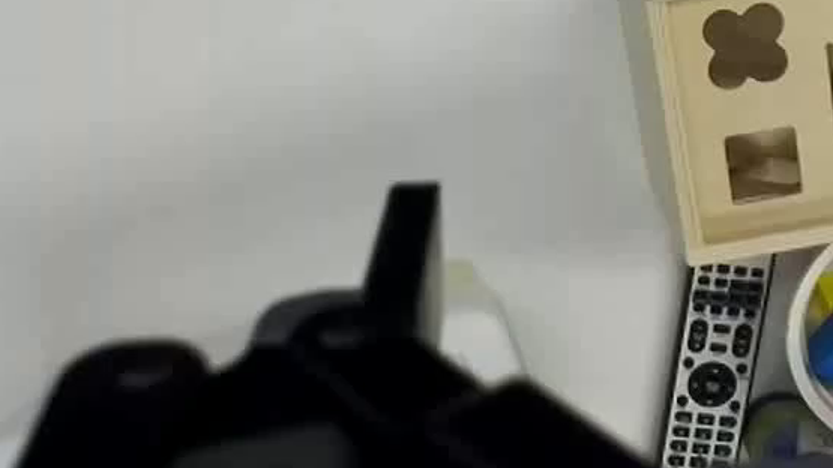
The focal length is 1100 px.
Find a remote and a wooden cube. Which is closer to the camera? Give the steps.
Remote: pixel (724, 309), depth ≈ 67.0 cm
Wooden cube: pixel (791, 62), depth ≈ 53.7 cm
Comparison: 53.7 < 67.0
Closer to the camera: wooden cube
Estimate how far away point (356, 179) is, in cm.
66.6
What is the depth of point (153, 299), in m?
0.678
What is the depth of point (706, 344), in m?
0.675
